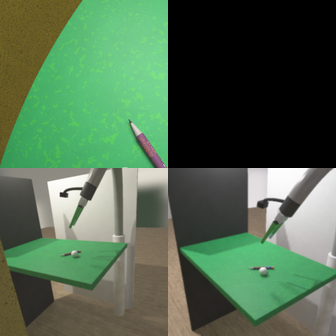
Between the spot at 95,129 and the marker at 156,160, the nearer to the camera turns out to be the marker at 156,160.
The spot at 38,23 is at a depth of 735 millimeters.
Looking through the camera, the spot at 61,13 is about 835 millimeters away.
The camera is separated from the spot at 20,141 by 336 millimeters.
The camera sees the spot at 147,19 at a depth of 354 millimeters.
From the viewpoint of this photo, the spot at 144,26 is 351 millimeters away.
